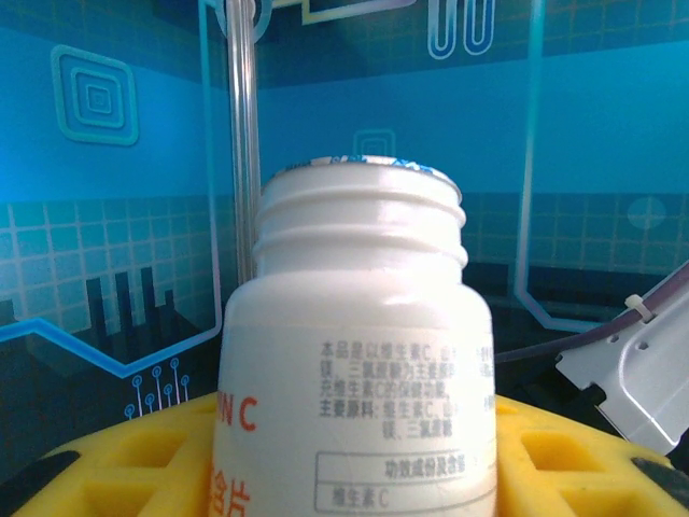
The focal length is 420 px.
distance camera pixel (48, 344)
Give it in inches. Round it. 20 inches.
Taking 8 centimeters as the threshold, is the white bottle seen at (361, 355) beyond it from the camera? No.
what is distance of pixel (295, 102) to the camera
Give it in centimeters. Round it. 76 centimeters.
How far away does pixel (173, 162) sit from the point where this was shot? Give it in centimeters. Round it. 68 centimeters.
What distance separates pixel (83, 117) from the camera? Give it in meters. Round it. 0.54 meters.
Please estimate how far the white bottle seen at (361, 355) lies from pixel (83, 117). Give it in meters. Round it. 0.63 meters.
